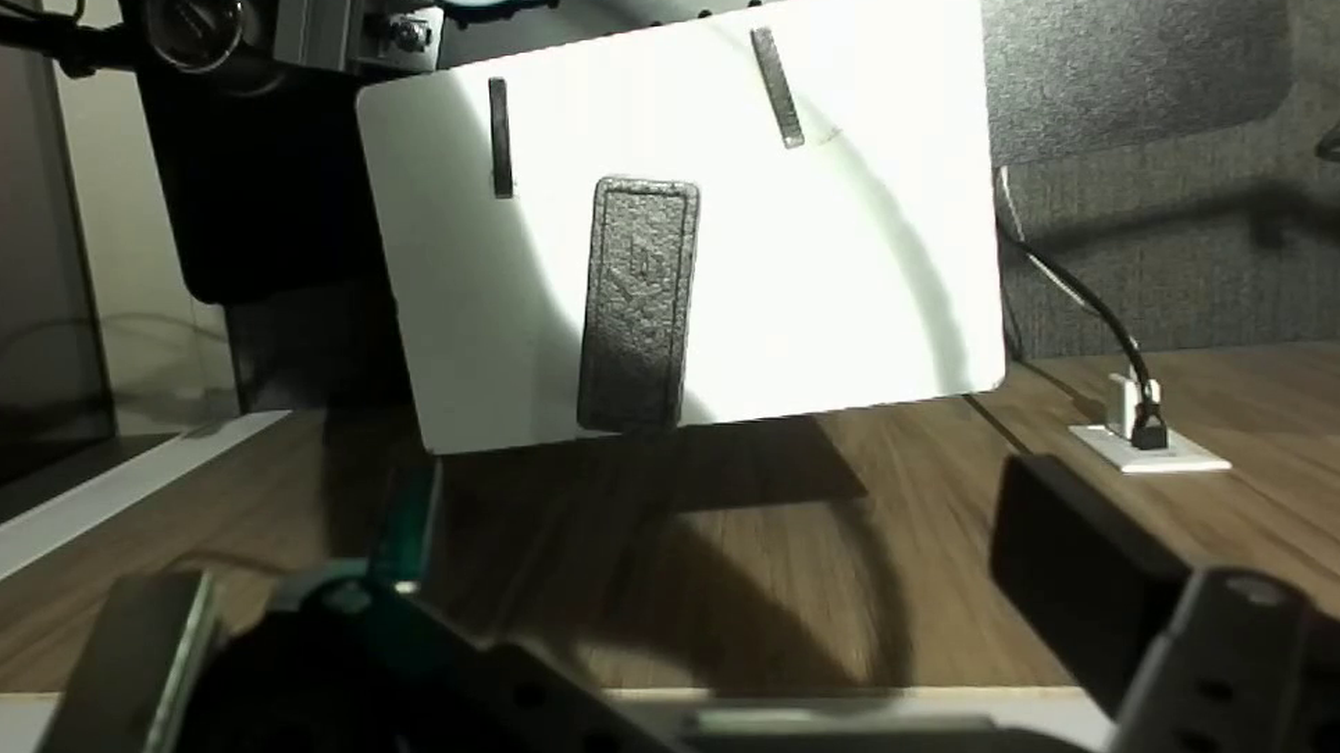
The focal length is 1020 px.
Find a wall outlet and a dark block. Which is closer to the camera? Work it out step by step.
Wall outlet: pixel (1187, 454), depth ≈ 92.4 cm
Dark block: pixel (640, 309), depth ≈ 51.1 cm
Depths: 51.1 < 92.4
Closer: dark block
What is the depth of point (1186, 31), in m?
0.503
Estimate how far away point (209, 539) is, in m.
0.971
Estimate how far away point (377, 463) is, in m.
1.198
